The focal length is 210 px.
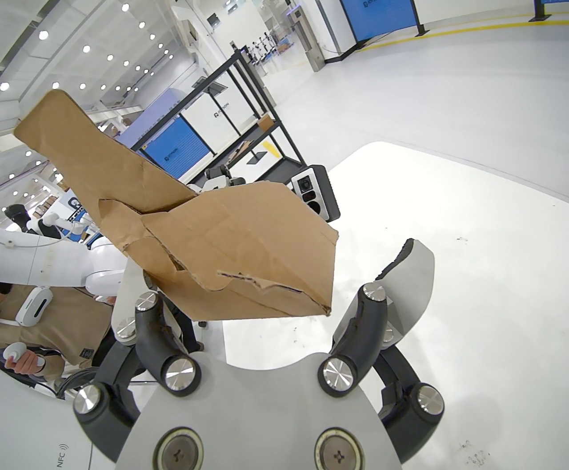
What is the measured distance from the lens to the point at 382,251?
374 mm

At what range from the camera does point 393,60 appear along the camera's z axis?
7.445ft

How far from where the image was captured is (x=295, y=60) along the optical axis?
4340 mm

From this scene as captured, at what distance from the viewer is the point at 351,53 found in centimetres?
335.2

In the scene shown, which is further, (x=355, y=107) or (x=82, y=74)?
(x=82, y=74)

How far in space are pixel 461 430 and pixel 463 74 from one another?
2262mm

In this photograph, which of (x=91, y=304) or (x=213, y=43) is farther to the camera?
(x=213, y=43)

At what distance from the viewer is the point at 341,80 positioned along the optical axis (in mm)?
2839

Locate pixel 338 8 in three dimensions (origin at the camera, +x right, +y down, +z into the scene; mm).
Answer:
(1080, -3417, 2974)

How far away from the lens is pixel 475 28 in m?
1.688

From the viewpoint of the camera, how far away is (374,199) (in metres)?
0.453

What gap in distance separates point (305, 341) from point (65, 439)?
35.5cm

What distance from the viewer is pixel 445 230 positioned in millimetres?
327

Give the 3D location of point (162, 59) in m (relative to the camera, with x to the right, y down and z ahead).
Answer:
(-2.476, -4.026, 4.791)

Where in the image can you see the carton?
(240, 249)

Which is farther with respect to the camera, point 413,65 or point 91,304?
point 413,65

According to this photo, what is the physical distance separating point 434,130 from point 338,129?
911 millimetres

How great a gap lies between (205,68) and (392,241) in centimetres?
598.8
